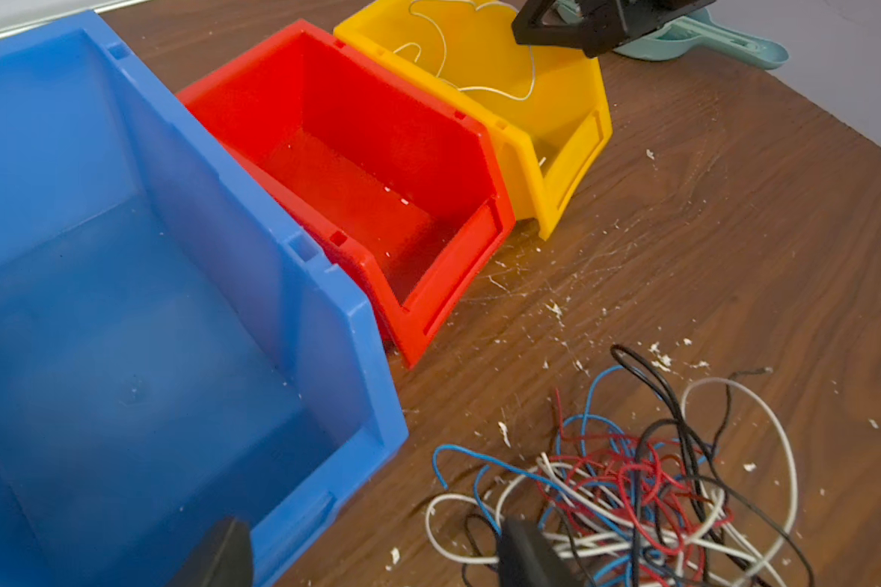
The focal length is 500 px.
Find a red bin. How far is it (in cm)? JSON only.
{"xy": [378, 164], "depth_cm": 35.4}
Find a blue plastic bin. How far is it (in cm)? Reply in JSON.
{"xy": [69, 357], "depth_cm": 26.7}
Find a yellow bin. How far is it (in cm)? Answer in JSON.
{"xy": [434, 30], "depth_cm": 40.9}
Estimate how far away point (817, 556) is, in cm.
26.3
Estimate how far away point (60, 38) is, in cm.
24.1
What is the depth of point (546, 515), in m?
0.252
